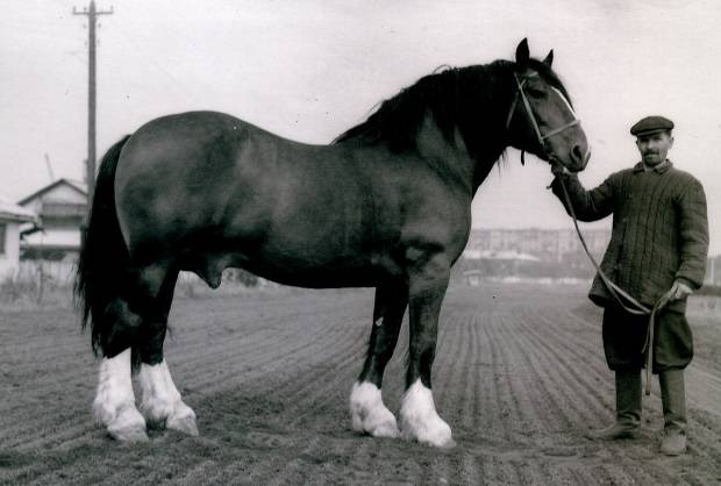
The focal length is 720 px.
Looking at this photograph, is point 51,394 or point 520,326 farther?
point 520,326

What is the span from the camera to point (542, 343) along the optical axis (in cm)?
1330

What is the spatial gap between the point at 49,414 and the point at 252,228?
2292mm

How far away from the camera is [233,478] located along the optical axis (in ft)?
12.7

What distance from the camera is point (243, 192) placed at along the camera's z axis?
469 cm

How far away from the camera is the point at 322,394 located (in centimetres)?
706

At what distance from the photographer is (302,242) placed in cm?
477

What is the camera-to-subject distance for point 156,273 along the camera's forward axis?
4598 millimetres

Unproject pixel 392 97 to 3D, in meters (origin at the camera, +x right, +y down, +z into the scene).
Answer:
(0.24, -1.07, 5.29)

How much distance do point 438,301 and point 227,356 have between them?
5608 millimetres

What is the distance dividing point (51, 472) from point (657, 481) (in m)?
3.35

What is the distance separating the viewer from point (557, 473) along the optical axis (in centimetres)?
423

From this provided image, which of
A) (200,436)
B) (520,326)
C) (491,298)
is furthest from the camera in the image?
(491,298)

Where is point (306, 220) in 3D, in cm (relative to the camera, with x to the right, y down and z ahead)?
(-36, -15, 478)

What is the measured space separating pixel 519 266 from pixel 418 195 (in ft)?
230

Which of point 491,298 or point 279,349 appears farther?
point 491,298

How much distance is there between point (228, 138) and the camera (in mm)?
4777

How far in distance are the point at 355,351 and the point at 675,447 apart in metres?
6.71

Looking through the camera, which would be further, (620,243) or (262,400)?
(262,400)

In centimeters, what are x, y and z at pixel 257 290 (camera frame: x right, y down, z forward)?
(-425, 195, 2977)

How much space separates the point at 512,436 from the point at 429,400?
818 mm

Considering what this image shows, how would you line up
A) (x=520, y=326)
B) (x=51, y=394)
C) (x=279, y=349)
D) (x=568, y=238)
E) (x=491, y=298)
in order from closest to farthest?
(x=51, y=394)
(x=279, y=349)
(x=520, y=326)
(x=491, y=298)
(x=568, y=238)

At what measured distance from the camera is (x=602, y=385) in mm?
8094
